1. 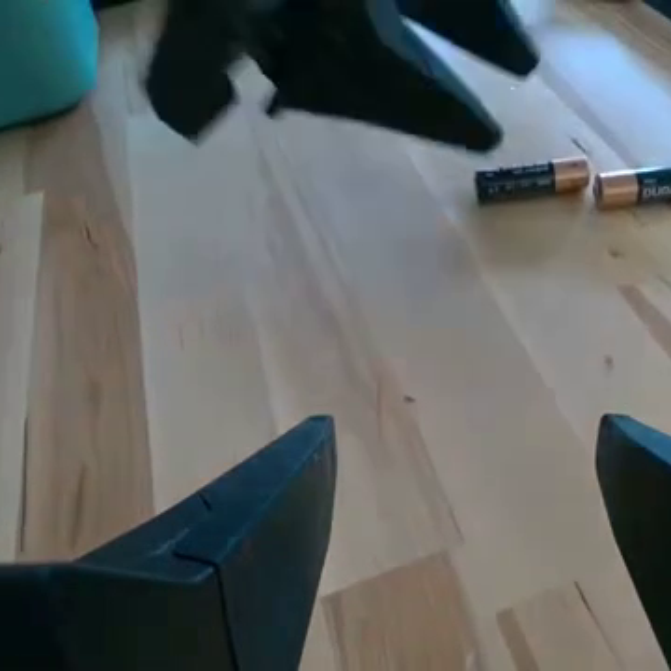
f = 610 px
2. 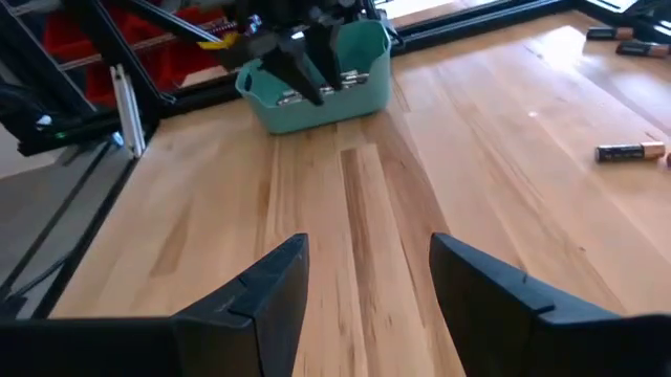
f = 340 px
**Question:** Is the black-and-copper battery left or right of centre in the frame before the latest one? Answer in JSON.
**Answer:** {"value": "right"}

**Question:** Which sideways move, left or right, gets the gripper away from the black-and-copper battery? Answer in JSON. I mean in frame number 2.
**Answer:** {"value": "left"}

